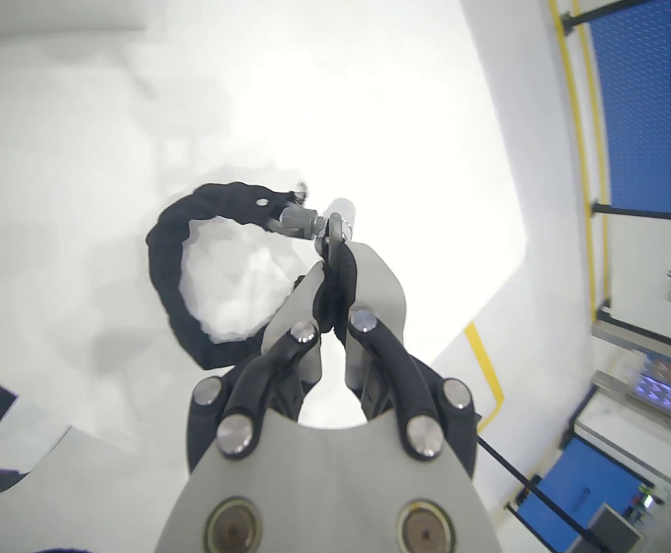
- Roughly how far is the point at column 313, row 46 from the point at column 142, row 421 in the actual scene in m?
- 0.392 m
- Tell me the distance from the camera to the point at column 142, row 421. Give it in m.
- 0.238 m
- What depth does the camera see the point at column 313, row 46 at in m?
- 0.213 m
